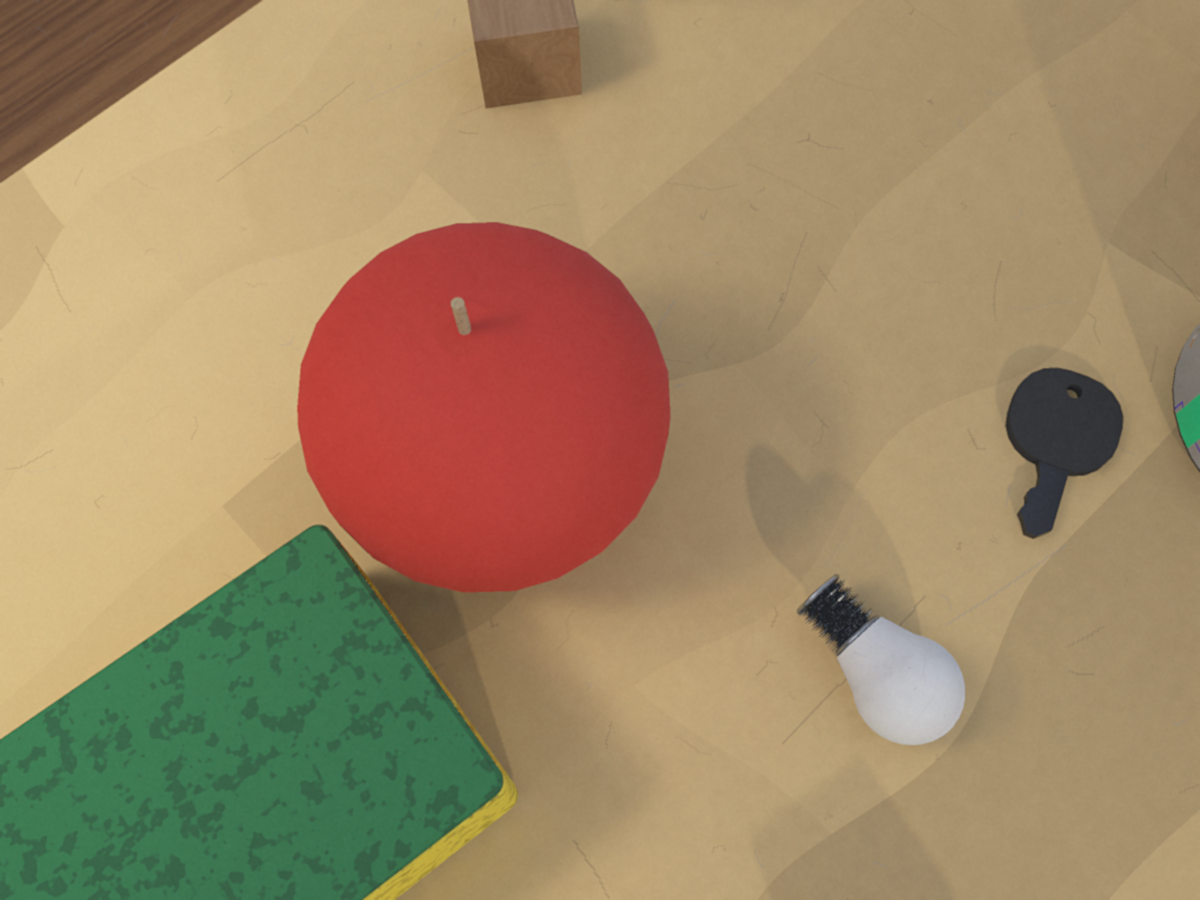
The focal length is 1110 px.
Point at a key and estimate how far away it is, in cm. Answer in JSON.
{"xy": [1060, 437], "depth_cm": 28.3}
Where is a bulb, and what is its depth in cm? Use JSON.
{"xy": [888, 668], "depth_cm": 24.4}
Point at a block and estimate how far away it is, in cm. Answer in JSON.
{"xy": [526, 50], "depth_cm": 30.9}
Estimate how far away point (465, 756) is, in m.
0.221
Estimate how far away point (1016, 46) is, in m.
0.334
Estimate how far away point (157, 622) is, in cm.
27.4
